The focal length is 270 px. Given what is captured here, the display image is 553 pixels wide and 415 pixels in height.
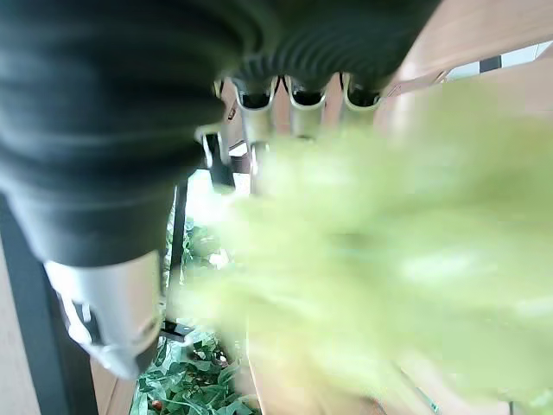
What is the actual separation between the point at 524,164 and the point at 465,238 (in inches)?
1.33

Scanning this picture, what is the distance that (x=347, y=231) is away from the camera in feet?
0.32

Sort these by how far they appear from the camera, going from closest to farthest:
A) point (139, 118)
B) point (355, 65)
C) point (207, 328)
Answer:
point (139, 118), point (355, 65), point (207, 328)

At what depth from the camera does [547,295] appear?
8.5 cm

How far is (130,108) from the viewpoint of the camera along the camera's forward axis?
0.149 feet

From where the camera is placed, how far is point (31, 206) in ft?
0.17

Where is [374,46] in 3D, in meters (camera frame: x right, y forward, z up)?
(0.027, 0.067, 0.043)

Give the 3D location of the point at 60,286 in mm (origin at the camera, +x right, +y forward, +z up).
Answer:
(-48, 65, -16)

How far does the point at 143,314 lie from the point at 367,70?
0.09 meters

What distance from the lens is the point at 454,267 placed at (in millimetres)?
89

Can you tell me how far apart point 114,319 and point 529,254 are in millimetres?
124

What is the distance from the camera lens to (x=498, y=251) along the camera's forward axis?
0.286 ft

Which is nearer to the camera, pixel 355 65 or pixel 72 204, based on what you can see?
pixel 72 204

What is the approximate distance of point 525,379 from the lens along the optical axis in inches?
3.66

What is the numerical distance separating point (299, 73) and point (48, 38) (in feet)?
0.18

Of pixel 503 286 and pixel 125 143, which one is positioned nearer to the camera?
pixel 125 143

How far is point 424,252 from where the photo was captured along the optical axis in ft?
0.30

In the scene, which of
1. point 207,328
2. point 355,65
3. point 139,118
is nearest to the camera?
point 139,118

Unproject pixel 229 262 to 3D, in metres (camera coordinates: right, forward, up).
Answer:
(-0.013, 0.101, -0.016)

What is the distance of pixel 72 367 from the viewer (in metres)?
0.15

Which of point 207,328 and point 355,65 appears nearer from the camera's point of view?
point 355,65

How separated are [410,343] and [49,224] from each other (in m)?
0.11
